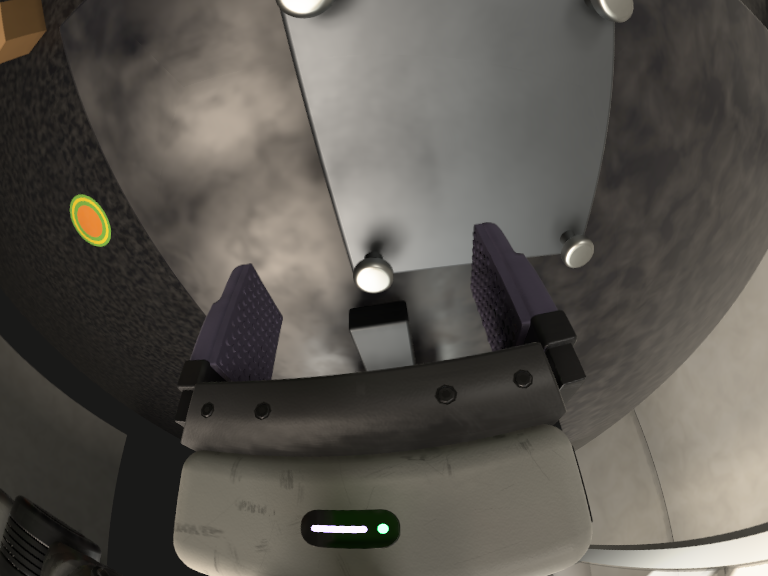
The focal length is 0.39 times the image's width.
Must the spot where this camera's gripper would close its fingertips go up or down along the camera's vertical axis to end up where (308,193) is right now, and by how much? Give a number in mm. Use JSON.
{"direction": "up", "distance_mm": 54}

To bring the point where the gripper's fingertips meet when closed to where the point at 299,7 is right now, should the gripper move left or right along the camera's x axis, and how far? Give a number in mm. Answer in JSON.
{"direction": "left", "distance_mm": 26}

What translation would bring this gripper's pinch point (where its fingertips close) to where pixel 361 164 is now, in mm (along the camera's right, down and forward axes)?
(-4, -63, 23)

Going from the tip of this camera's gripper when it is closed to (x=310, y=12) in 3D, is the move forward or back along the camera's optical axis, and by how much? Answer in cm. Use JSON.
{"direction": "back", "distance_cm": 5.0}

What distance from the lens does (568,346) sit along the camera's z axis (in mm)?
69

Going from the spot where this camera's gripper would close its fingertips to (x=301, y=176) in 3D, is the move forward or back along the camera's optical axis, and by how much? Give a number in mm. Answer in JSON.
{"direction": "forward", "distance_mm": 38}

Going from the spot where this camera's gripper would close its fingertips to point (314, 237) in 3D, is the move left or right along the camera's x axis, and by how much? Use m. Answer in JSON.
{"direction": "left", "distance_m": 0.041}

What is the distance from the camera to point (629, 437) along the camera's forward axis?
2.601m

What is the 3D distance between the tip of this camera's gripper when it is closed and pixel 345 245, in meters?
0.070

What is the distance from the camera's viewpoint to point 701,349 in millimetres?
1690

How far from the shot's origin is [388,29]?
10.2cm

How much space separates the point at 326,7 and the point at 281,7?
0.019 m

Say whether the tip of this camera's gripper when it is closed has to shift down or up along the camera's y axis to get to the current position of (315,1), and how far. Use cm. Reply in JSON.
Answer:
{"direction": "up", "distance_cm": 10.8}

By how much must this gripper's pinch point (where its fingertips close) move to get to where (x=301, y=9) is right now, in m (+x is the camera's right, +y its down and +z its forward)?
(-0.025, -0.106, -0.052)

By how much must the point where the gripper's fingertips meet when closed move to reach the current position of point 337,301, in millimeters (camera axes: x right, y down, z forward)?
(-31, 17, 118)

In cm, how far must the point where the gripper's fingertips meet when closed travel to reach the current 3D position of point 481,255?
5.1

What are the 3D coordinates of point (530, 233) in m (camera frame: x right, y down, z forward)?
(0.102, -0.038, 0.187)

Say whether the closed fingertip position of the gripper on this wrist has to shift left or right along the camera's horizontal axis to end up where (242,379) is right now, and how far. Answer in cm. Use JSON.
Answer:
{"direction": "left", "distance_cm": 4.4}
